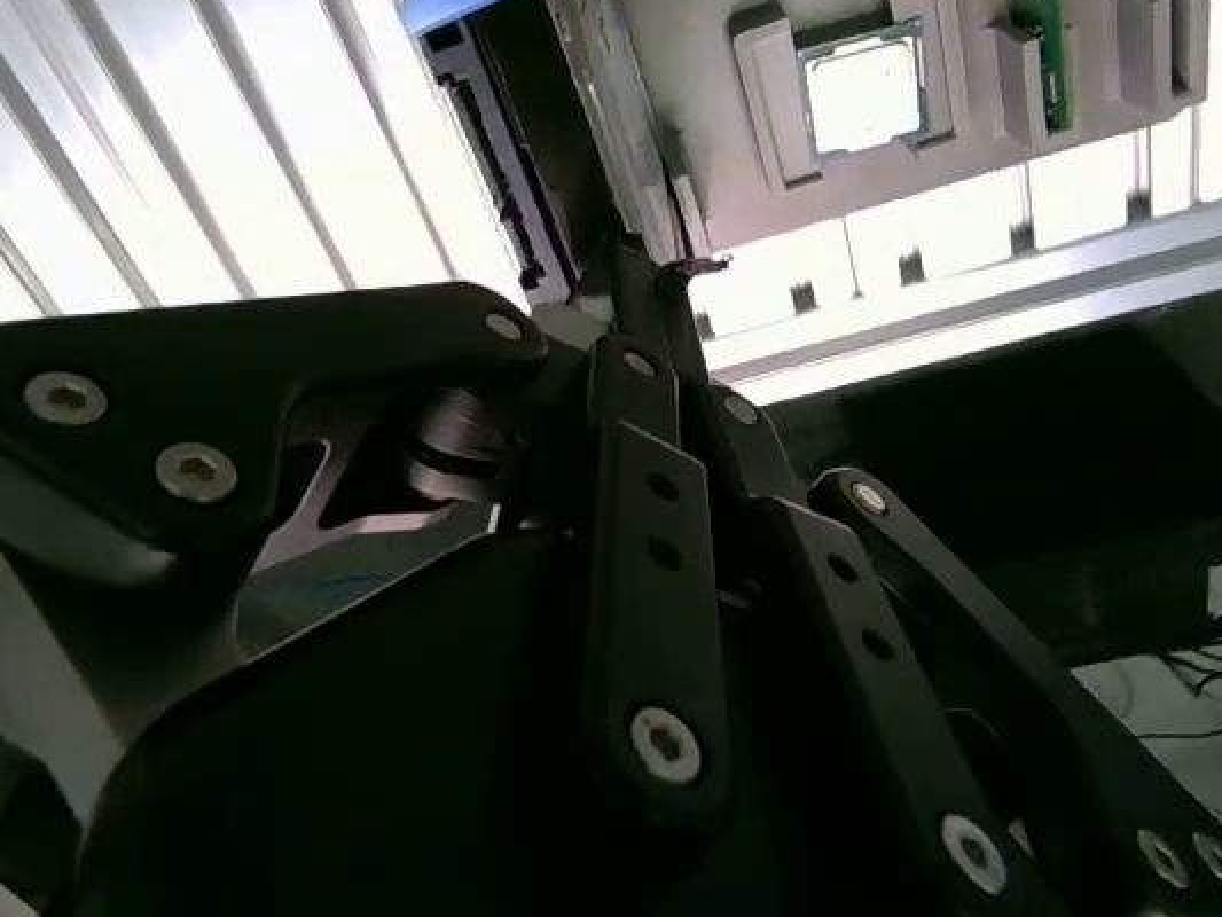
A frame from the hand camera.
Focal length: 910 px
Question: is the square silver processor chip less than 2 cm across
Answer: No.

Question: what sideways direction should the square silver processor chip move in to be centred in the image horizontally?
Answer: Left.

